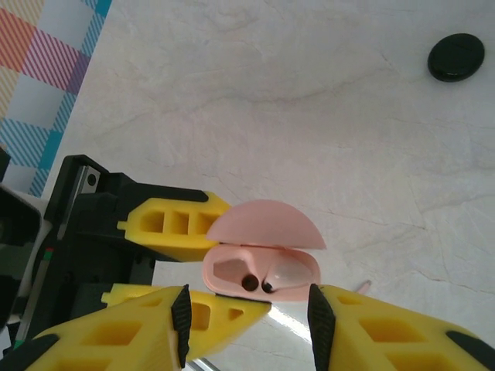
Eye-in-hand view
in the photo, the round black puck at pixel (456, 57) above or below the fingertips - above
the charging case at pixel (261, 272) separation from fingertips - 2.9 centimetres
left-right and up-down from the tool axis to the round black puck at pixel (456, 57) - 21.5 centimetres right, then 5.5 centimetres up
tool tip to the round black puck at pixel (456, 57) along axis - 26.9 centimetres
